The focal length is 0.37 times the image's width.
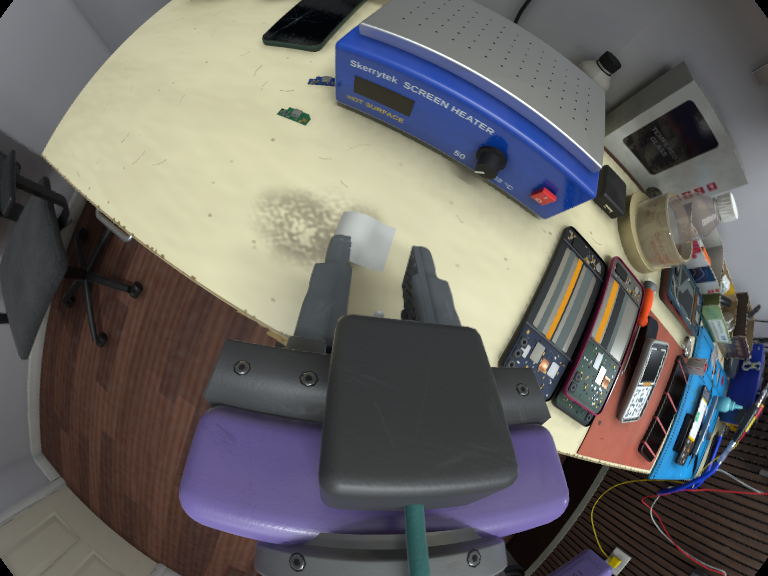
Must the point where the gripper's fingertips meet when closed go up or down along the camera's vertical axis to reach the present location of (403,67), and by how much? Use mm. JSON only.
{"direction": "up", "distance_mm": 130}

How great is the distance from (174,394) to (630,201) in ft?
4.410

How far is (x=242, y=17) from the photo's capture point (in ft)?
0.686

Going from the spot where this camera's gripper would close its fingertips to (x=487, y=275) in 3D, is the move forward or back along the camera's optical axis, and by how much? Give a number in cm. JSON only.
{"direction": "forward", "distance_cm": 6.5}

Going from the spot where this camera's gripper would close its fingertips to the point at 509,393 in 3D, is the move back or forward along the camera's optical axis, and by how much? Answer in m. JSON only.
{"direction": "back", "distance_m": 0.085}

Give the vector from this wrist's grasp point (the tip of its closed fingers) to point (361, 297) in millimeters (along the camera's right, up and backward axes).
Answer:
(-13, -22, -50)

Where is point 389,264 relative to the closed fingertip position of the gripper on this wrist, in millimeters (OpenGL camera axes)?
(8, 3, -55)

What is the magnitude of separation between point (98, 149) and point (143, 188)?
123 mm

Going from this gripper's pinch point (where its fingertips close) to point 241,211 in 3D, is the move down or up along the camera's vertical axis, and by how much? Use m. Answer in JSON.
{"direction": "up", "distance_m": 0.046}

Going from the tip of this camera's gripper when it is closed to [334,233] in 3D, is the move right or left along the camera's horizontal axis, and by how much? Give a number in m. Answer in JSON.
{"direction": "left", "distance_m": 0.034}

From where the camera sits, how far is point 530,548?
2.684 feet

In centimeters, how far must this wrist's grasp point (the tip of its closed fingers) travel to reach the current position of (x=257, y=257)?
10.2

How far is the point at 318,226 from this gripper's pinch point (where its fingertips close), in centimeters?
7.5

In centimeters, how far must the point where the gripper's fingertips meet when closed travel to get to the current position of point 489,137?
12.1

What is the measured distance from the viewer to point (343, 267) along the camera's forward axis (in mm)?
123

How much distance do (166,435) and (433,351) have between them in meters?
1.303

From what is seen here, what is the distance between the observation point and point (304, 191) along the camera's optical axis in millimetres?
207

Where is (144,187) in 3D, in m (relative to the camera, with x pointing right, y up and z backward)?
(-0.225, 0.094, -0.186)

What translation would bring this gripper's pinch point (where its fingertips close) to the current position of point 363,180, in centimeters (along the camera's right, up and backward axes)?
(-1.3, 7.1, -5.6)

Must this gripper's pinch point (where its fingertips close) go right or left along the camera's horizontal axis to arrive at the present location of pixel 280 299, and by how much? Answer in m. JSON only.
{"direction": "left", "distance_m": 0.073}
